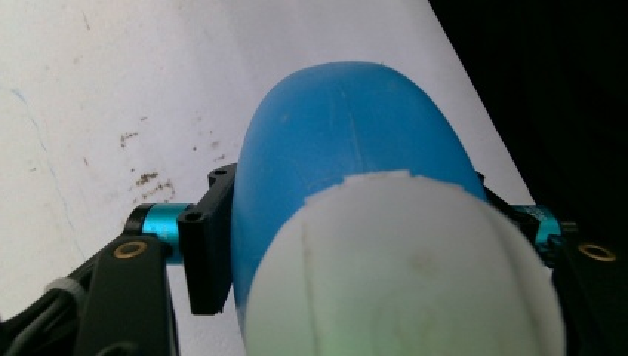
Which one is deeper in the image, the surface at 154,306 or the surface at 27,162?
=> The surface at 27,162.
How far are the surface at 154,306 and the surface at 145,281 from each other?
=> 9 mm.
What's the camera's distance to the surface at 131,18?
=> 240 mm.
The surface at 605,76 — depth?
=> 266 mm.
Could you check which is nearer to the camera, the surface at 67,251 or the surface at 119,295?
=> The surface at 119,295.
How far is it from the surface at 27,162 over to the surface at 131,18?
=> 129 mm.
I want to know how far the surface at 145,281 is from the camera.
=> 70 mm.
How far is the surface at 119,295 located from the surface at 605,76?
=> 363 mm.
